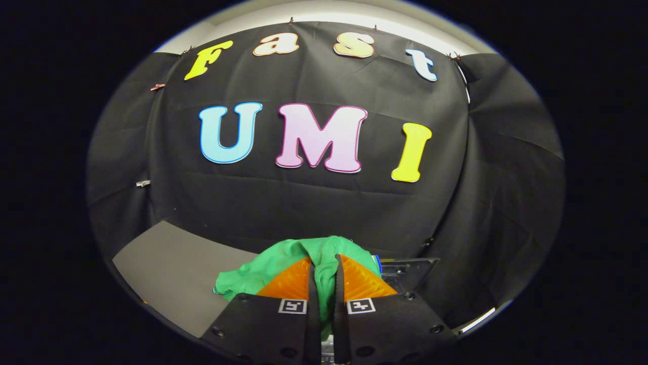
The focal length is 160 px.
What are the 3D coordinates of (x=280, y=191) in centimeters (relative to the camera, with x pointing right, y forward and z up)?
(-21.6, 70.6, -2.3)

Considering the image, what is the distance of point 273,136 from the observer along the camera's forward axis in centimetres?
62.6

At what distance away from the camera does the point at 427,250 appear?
0.836m

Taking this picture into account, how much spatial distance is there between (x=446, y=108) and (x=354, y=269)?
0.930m

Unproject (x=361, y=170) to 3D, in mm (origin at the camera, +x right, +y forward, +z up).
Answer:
(141, 684, 79)

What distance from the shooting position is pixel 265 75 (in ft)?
1.696

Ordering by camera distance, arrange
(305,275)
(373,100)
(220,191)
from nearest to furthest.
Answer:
(305,275)
(373,100)
(220,191)

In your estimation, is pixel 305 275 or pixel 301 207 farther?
pixel 301 207

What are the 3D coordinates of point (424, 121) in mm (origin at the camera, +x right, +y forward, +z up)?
(454, 609, 351)

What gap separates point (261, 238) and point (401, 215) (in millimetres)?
748

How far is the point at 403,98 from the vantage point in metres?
0.574

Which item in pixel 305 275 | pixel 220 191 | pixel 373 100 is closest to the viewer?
pixel 305 275

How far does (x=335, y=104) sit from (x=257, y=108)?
0.332m

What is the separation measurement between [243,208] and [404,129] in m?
0.866

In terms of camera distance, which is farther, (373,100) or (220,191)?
(220,191)

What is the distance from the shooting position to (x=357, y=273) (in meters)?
0.101

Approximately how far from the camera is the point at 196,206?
0.698 m

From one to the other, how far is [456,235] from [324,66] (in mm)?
1168

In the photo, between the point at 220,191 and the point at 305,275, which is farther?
the point at 220,191

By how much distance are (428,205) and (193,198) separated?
1310 mm

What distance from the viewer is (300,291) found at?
0.260ft

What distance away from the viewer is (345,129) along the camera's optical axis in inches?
24.59

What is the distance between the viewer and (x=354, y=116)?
60.7cm
